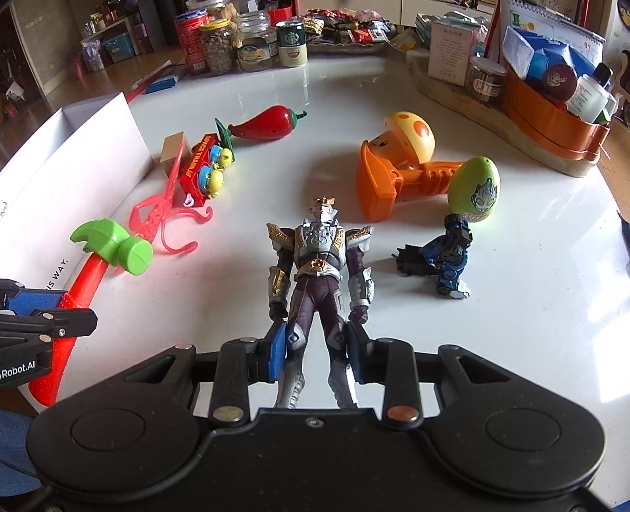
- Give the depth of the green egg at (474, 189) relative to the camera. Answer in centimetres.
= 22.5
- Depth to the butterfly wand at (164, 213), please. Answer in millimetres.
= 253
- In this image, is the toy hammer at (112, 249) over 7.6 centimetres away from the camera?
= Yes.
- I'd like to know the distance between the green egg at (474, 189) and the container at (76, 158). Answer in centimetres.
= 39.8
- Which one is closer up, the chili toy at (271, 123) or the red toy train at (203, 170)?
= red toy train
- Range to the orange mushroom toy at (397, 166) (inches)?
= 11.1
